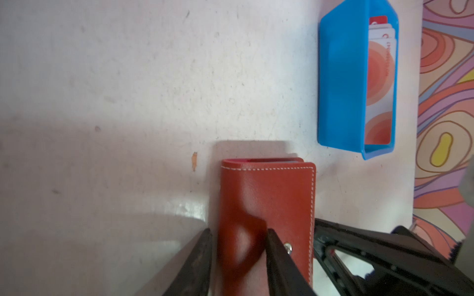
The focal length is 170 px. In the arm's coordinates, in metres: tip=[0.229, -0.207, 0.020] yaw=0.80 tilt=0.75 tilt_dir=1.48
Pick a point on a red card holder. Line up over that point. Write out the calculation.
Red card holder: pixel (267, 188)
Spot straight below the gripper: (237, 241)
Gap right in the picture ≈ 0.015 m
Gap up in the picture ≈ 0.028 m
Picture right, in the arm's axes = (cos(yaw), sin(yaw)) = (cos(0.80), sin(0.80)) = (0.697, 0.717)
Picture up, in the arm's axes = (-sin(yaw), cos(yaw)) = (-0.717, 0.697)
Move = gap right × picture right + gap up × picture up = 0.015 × (0.697, 0.717) + 0.028 × (-0.717, 0.697) = (-0.010, 0.030) m
Goal = tip + move = (0.229, -0.207) + (-0.010, 0.030) = (0.219, -0.177) m
Distance to move = √((-0.010)² + 0.030²) = 0.032 m
Lined up already (within 0.02 m)? 0.032 ≥ 0.02, so no
